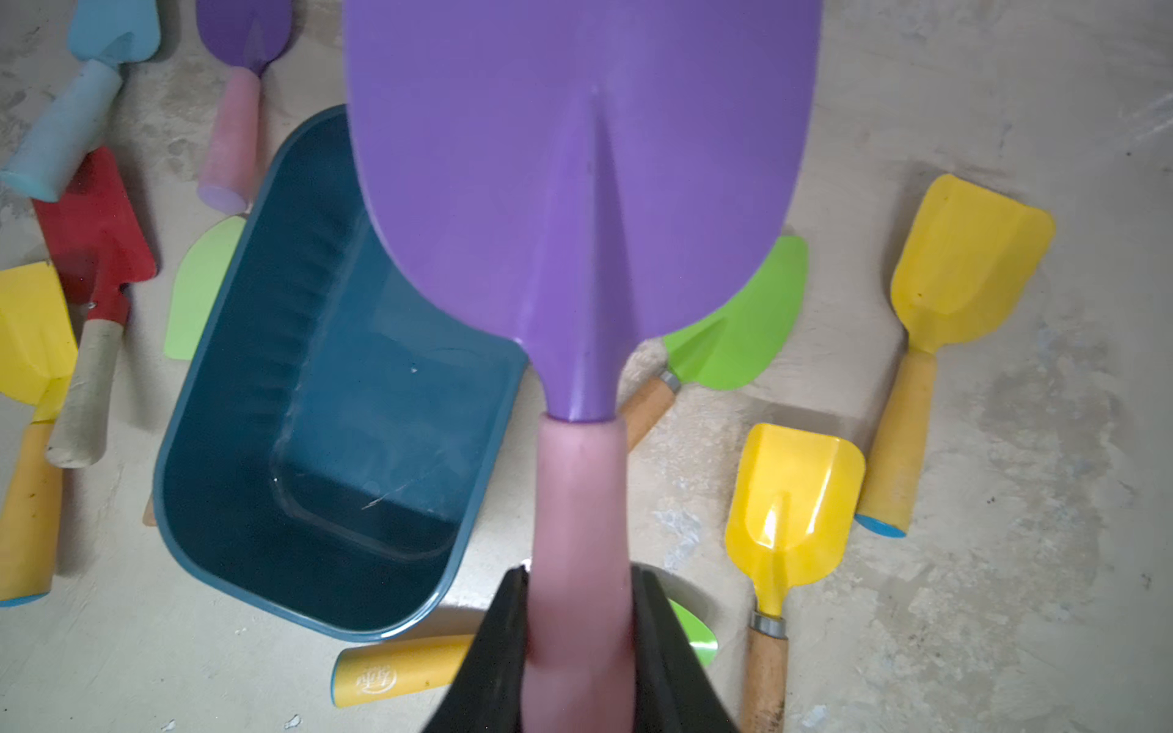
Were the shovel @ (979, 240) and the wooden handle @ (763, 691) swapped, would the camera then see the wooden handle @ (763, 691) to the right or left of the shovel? Right
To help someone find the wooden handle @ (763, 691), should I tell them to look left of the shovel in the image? Yes
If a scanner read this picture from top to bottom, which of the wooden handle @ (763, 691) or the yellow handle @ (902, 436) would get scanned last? The wooden handle
